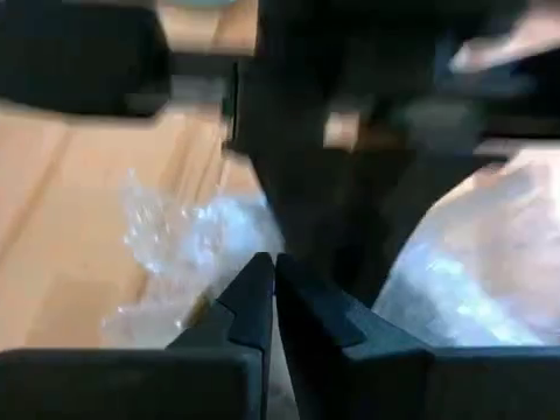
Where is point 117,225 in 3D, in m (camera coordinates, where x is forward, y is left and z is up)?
(0.214, 0.096, -0.009)

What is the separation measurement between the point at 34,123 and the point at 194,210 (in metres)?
0.122

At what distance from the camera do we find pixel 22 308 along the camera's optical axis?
0.620 ft

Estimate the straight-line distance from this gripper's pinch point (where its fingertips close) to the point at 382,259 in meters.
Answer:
0.028

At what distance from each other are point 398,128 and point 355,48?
25 millimetres

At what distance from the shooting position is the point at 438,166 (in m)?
0.092

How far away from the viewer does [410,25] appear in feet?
0.223

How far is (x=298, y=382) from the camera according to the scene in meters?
0.080

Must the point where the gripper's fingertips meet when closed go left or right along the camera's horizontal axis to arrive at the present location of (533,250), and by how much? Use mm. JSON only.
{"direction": "right", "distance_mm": 146}

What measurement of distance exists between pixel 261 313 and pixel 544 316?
206mm

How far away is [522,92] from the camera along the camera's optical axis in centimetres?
8.8

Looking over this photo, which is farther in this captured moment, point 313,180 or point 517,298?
point 517,298

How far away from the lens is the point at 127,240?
0.695 ft

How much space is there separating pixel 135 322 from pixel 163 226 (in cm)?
5.6

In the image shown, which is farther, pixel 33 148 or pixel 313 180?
pixel 33 148

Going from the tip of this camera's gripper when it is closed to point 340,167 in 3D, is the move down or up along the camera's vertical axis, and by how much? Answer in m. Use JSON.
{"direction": "up", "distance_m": 0.029}

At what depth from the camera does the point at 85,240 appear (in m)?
0.208

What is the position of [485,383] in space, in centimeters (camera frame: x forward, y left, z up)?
(3.6, -1.9, -1.6)

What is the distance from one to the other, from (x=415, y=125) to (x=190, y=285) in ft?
0.516

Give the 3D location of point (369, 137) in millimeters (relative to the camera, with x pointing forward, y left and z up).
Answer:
(89, -20, 17)

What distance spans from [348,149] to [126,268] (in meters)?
0.161

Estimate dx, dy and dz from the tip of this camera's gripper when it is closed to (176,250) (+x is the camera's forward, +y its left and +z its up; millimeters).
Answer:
(105, 61, -4)

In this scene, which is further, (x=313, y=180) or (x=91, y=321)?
(x=91, y=321)

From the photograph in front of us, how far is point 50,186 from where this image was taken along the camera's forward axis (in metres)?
0.218

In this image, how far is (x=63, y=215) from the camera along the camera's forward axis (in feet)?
0.695
